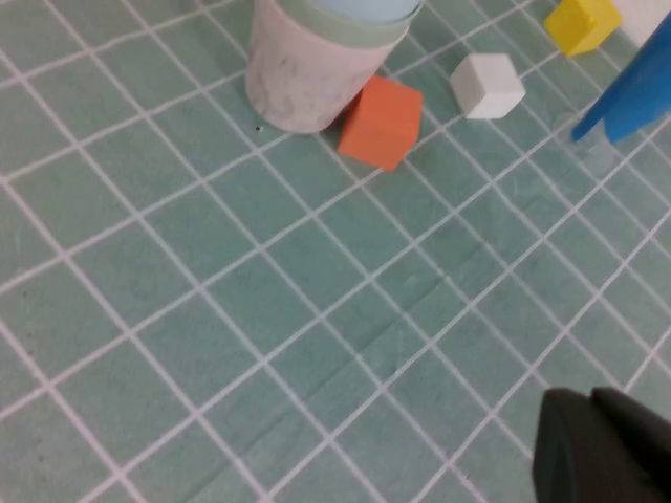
Question: How far away from the viewer does the spot at [444, 201] sit?
Answer: 399 millimeters.

Question: From the camera, how far is the spot at [474, 255]?
Answer: 389 millimeters.

Question: Could you tell me how far apart the spot at [393, 422] and the spot at [307, 469] really are?
Answer: 52 millimeters.

Question: Estimate how far from the lens the spot at [496, 262] is.
Answer: 392 millimeters.

Question: Depth of the spot at [72, 63] from the viewer?
Answer: 347 millimeters.

